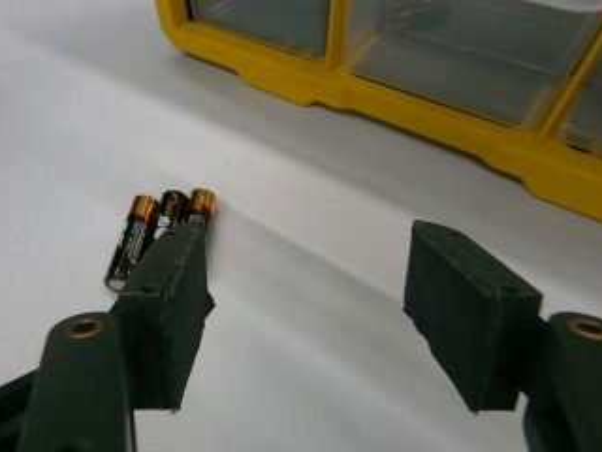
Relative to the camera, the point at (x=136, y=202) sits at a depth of 196 mm.
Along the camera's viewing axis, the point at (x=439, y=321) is 91 mm out.
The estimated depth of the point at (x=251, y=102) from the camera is 269 mm.
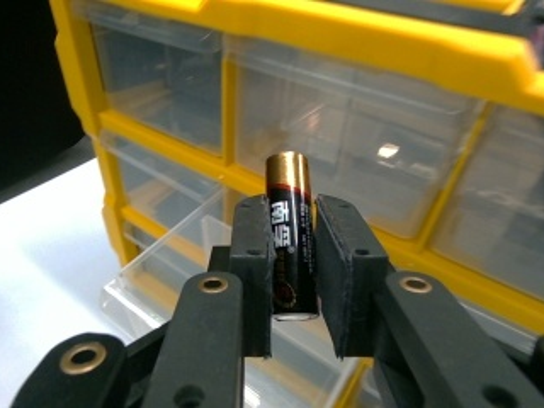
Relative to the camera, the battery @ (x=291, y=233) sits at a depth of 106 mm.
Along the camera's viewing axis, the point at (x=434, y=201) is 172 mm out.
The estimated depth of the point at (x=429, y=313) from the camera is 63 mm.
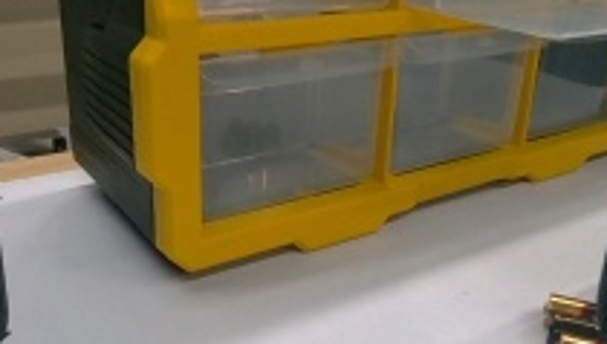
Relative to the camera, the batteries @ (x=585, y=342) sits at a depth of 253 mm.
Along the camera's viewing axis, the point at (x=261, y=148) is 314 mm out.
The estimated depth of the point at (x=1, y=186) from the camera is 392 mm.
